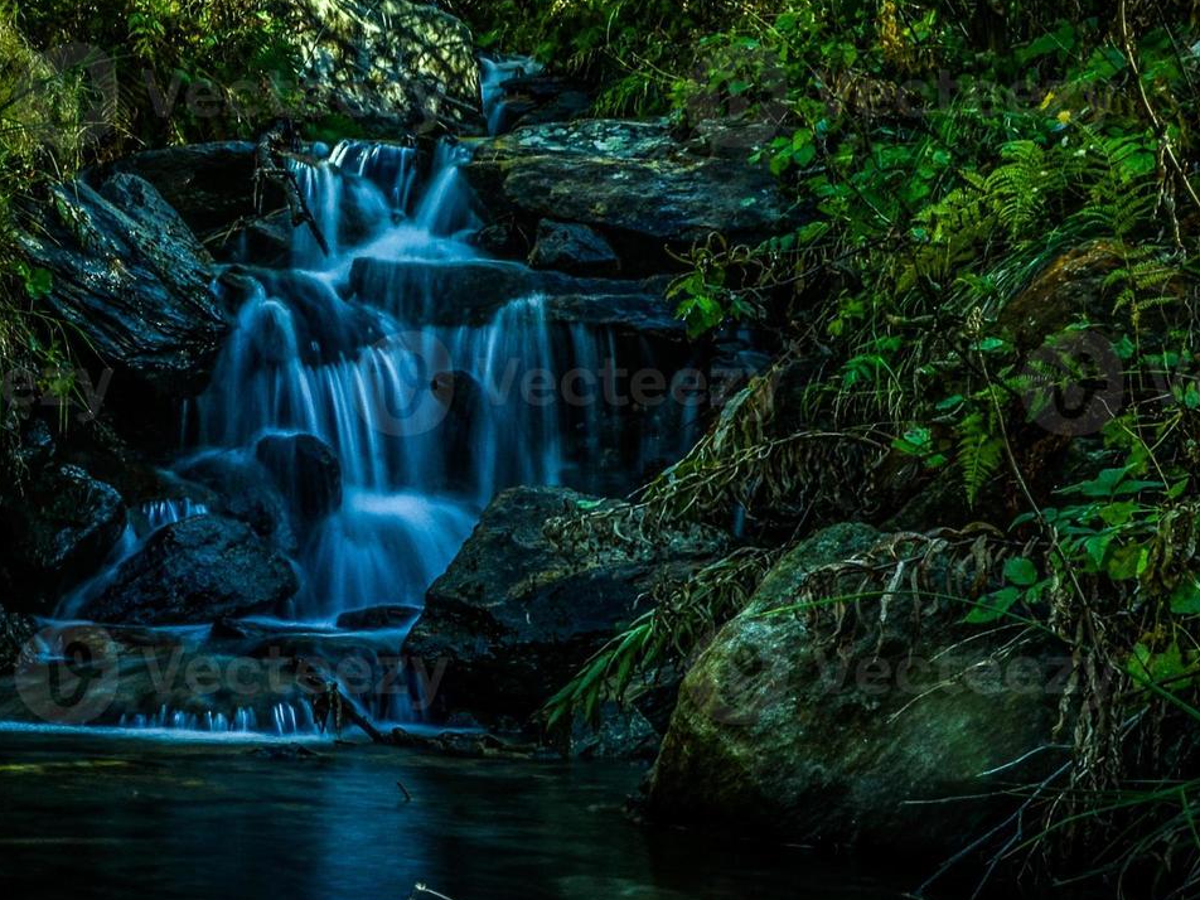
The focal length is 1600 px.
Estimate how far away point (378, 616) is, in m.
7.090
